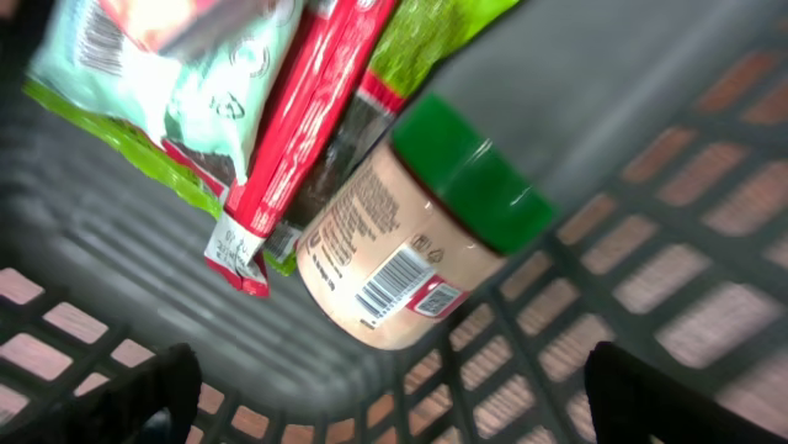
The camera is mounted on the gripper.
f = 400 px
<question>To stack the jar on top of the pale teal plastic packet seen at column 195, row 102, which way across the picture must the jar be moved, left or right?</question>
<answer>Left</answer>
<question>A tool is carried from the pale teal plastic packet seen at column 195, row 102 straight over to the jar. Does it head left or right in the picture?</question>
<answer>Right</answer>
